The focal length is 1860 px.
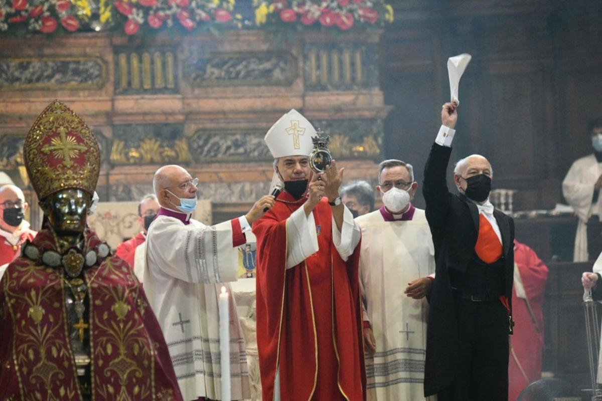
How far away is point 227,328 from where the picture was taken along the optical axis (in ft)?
22.9

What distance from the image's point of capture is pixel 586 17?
817 inches

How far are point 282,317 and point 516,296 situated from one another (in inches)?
248

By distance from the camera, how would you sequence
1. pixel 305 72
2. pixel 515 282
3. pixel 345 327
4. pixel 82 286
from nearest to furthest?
pixel 82 286 → pixel 345 327 → pixel 515 282 → pixel 305 72

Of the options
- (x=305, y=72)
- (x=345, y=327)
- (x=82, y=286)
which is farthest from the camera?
(x=305, y=72)

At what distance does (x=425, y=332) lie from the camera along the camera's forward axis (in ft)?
38.0

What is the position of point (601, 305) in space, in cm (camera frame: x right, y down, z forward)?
(246, 86, 1522)

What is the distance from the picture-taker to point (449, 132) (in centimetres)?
1030

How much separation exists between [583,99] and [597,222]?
7.78 ft

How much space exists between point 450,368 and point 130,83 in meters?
9.09

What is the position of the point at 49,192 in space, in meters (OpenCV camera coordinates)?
(-0.90, -0.03, 6.67)

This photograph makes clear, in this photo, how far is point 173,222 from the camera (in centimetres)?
1077

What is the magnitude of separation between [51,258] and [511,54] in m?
15.1

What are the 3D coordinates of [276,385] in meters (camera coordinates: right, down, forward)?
(-0.13, 1.02, 10.21)

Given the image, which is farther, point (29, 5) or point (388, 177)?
point (29, 5)

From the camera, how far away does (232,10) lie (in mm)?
18844

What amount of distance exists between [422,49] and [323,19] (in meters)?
2.99

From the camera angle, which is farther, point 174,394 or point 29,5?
point 29,5

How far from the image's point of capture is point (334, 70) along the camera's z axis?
1911 centimetres

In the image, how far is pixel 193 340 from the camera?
10.8 metres

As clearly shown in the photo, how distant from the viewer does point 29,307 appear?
6522mm

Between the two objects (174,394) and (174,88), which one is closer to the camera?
(174,394)

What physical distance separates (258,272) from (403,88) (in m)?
11.0
